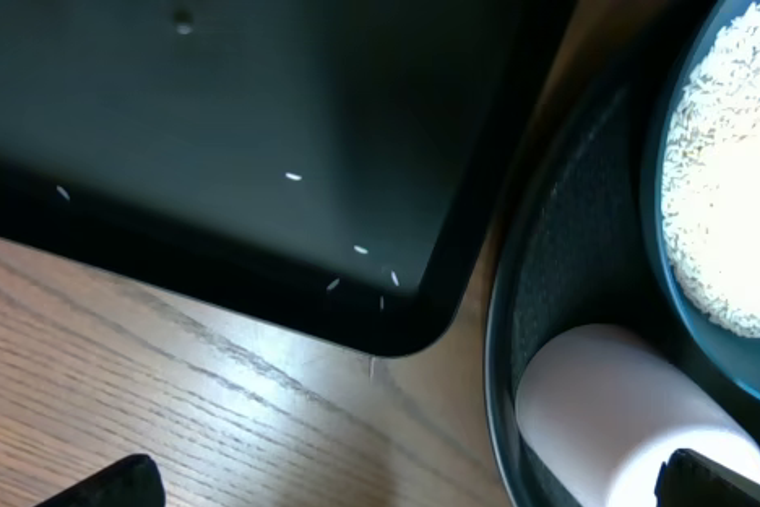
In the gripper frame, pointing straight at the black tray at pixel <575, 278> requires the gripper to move down.
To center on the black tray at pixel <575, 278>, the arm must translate right.
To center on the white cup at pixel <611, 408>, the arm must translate right.
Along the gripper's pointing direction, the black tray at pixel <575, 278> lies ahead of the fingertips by 14.9 centimetres.
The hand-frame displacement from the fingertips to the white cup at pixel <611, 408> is 7.2 centimetres to the right, 4.9 centimetres down and 8.1 centimetres forward.
